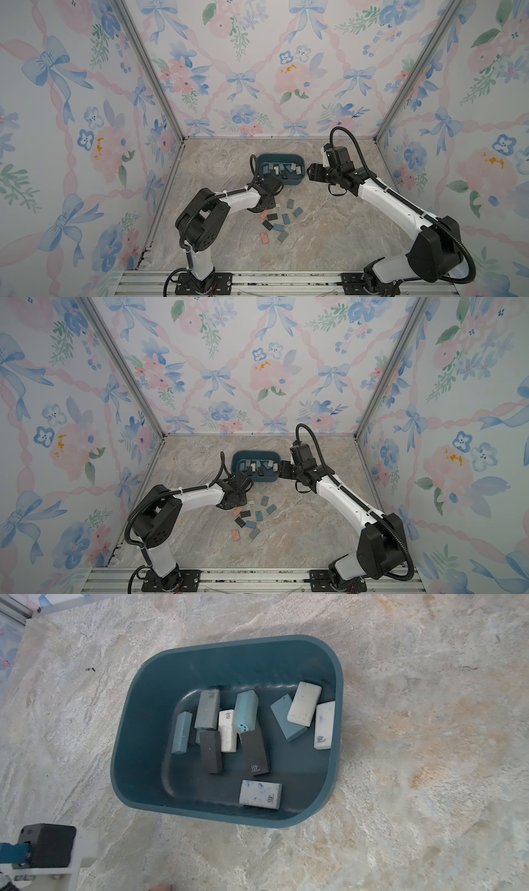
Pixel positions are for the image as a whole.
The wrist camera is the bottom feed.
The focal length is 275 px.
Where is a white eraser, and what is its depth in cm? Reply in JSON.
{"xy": [260, 795], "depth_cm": 28.7}
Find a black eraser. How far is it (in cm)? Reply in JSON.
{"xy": [253, 751], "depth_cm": 29.1}
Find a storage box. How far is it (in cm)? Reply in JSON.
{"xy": [138, 769], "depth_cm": 31.4}
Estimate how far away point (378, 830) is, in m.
0.256
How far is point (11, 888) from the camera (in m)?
0.187
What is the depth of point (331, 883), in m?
0.259
